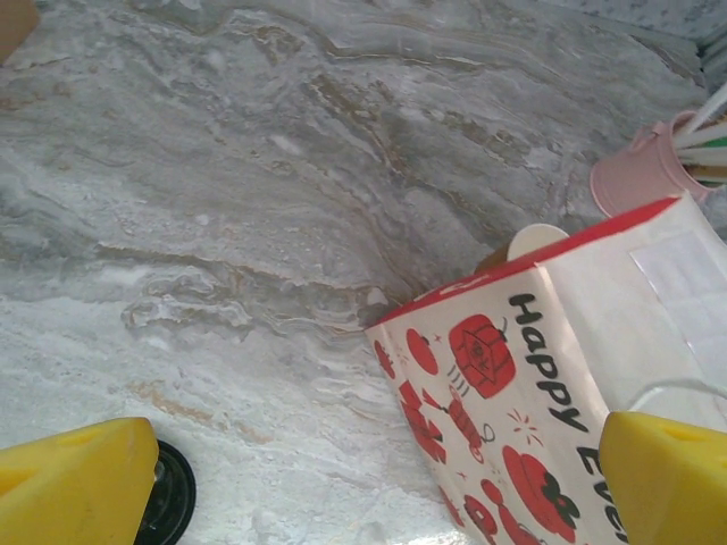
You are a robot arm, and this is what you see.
Q: Can you tell if the spot at x=25, y=214 is closer to the camera than the spot at x=691, y=154?
A: Yes
Q: Quick one: depth of the spot at x=695, y=300 in centimetres? Just the number.
A: 21.8
Q: camera to the spot at x=175, y=246 longer than camera to the spot at x=99, y=529?
A: Yes
Q: Say the depth of the spot at x=369, y=462. Give it in centimetres. Just the number.
A: 40.6
Q: distance camera the spot at x=299, y=464
Give it in centimetres. Just the number.
A: 38.6
